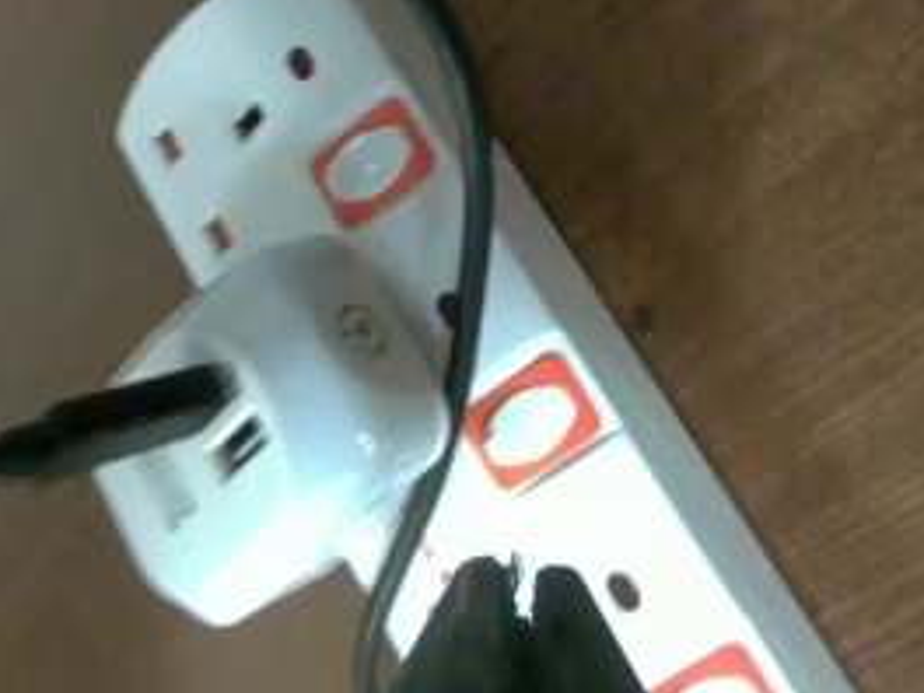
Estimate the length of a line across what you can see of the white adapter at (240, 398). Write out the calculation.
Real span ≈ 4.4 cm
Endpoints: (180, 313), (341, 538)
Apparent span = sqrt((341 - 180)^2 + (538 - 313)^2) = 277 px
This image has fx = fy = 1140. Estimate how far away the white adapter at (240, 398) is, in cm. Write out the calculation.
Distance from the camera = focal length * real span / apparent span = 1140 * 4.4 / 277 = 18.1 cm
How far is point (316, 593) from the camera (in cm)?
25.8
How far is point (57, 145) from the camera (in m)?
0.297
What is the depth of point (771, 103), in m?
0.187
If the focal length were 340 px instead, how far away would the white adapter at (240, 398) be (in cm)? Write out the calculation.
Distance from the camera = focal length * real span / apparent span = 340 * 4.4 / 277 = 5.4 cm
